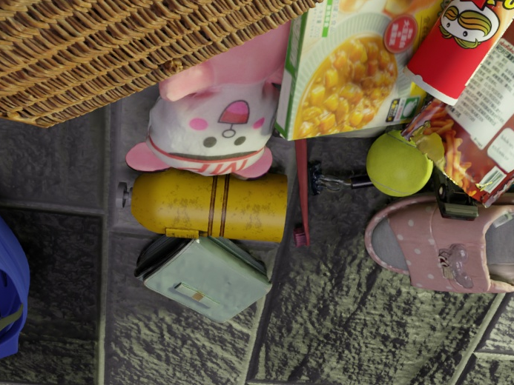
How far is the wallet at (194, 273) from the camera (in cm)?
76.8
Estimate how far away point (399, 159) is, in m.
0.638
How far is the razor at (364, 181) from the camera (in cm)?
70.9
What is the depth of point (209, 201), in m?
0.648
